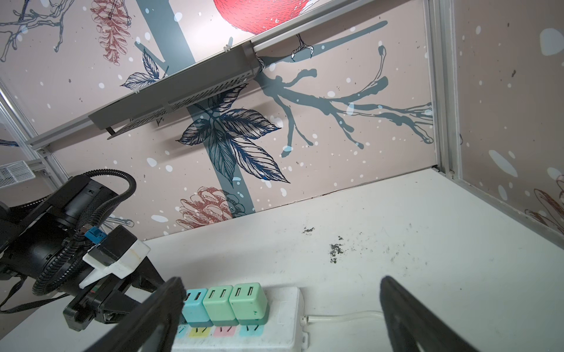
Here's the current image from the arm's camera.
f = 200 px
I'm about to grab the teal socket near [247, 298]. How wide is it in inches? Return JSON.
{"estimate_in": 1.8}
